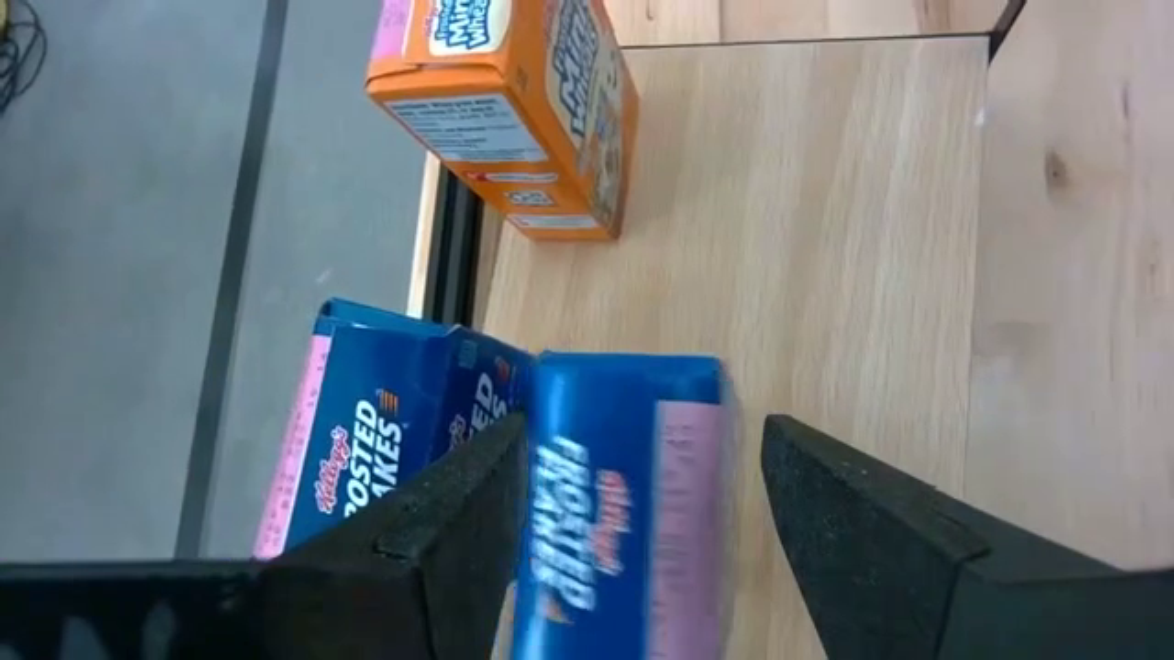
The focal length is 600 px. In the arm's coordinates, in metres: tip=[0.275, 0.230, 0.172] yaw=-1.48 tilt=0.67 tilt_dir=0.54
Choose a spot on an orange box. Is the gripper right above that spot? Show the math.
Orange box: pixel (516, 99)
Spot straight below the gripper: (654, 441)
Offset right in the image: about -0.037 m
Offset up in the image: about 0.090 m
Image right, in the arm's axes = (cos(yaw), sin(yaw)) = (cos(-1.48), sin(-1.48)) = (0.091, -0.996)
Image up, in the arm's axes = (-sin(yaw), cos(yaw)) = (0.996, 0.091)
Move = offset right * image right + offset up * image up = -0.037 * (0.091, -0.996) + 0.090 * (0.996, 0.091) = (0.086, 0.045) m
Goal = tip + move = (0.275, 0.230) + (0.086, 0.045) = (0.361, 0.275) m
Length of the move = sqrt(0.086^2 + 0.045^2) = 0.097 m
Lined up (within 0.02 m)? 0.097 >= 0.02, so no
